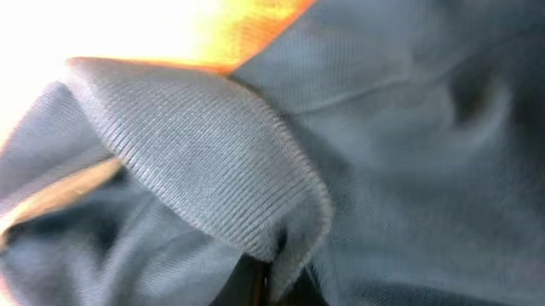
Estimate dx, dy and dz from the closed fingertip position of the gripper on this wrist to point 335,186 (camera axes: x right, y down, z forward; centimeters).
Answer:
(2.5, -2.1, 1.3)

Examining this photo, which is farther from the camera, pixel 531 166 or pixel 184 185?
pixel 531 166

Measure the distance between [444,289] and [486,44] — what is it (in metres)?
0.099

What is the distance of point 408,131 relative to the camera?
0.354 feet

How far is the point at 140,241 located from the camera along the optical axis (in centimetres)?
12.1

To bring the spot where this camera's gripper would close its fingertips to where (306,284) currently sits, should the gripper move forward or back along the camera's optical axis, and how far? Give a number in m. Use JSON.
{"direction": "back", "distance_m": 0.033}

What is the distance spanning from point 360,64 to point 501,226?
0.281ft

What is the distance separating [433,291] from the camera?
0.115 m

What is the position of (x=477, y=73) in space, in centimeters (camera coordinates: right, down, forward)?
(7.8, -3.1, 10.4)

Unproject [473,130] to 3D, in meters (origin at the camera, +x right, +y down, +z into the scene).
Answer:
(0.078, -0.009, 0.106)

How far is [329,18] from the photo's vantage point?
0.101 m

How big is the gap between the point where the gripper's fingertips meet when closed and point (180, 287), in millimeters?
54

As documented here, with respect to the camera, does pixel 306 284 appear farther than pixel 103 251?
No

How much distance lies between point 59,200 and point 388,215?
13.9 cm

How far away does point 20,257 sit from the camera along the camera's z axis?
12.5 cm

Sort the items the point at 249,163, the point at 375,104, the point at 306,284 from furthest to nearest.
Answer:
the point at 375,104 > the point at 249,163 > the point at 306,284

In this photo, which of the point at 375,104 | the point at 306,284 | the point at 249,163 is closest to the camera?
the point at 306,284

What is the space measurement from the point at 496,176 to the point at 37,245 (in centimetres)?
19.8

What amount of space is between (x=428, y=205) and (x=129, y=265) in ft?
0.431

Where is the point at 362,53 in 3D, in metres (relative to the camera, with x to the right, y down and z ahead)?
(0.034, -0.038, 0.104)

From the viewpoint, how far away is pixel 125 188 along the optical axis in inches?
4.51

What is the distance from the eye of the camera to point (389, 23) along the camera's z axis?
10.1cm

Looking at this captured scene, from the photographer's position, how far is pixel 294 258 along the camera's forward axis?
76 mm

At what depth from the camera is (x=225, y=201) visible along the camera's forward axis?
82 mm

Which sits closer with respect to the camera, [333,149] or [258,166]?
[258,166]

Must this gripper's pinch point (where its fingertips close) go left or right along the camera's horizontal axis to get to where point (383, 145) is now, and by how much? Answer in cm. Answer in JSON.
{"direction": "right", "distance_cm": 4.5}
